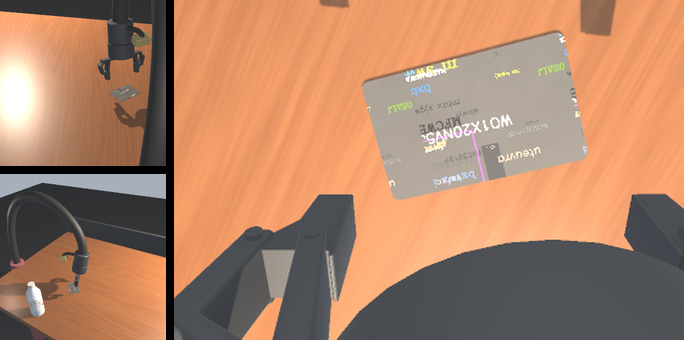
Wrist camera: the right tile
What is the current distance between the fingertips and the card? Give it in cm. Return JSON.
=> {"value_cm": 5.7}
